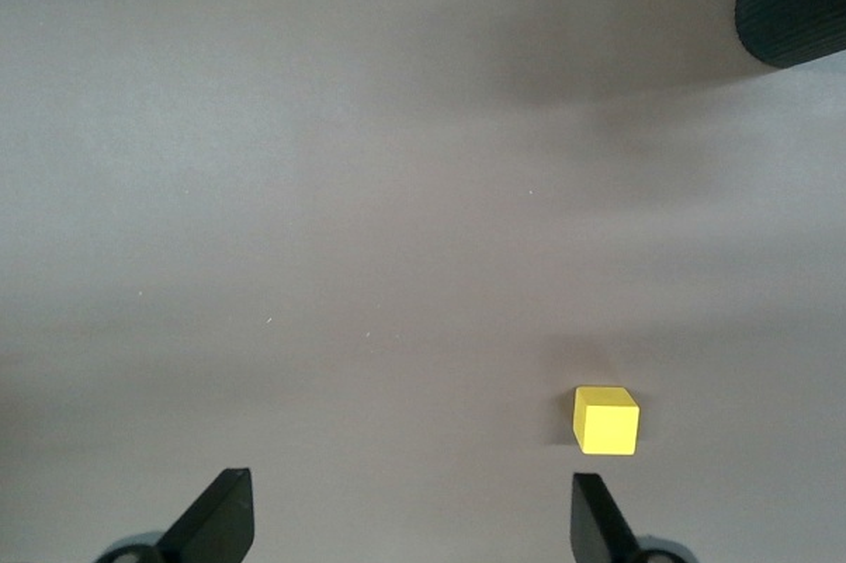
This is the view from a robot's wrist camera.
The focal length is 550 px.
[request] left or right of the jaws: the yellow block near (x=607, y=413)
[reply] right
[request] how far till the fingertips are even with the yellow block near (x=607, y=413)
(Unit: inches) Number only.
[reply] 12.8
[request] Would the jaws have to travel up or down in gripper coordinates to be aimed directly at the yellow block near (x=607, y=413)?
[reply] down
